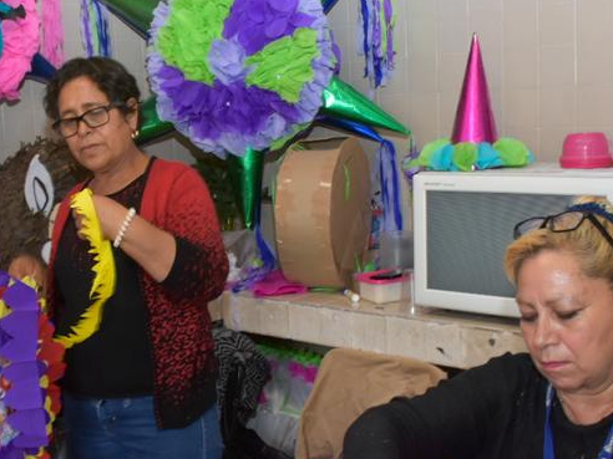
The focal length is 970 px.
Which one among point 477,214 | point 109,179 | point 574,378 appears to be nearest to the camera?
point 574,378

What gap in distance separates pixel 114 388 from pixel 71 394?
0.12m

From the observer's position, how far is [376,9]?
3618 mm

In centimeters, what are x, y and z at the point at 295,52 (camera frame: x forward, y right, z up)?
(312, -4, 56)

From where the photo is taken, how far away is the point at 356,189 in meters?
3.40

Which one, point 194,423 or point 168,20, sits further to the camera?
point 168,20

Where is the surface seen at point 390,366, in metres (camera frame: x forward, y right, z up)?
(2.32, 0.20, -0.33)

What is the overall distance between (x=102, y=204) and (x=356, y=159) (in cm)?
151

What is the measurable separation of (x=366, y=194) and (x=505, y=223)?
0.83 metres

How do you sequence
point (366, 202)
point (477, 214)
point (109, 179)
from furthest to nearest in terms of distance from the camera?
point (366, 202) > point (477, 214) > point (109, 179)

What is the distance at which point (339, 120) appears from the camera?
3444mm

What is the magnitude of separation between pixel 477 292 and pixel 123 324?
3.67 feet

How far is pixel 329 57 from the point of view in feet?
10.5

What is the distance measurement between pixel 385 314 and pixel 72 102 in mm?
1286

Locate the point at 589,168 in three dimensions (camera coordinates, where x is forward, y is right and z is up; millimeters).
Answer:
(2814, 803, 170)

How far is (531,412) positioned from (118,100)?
46.3 inches

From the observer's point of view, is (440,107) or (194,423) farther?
(440,107)

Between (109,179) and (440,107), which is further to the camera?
(440,107)

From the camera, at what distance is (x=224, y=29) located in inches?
121

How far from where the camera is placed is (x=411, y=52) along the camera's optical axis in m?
3.63

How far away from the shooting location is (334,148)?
11.1 feet

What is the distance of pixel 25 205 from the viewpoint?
3.21 m

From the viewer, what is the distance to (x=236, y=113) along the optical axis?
3.20 meters
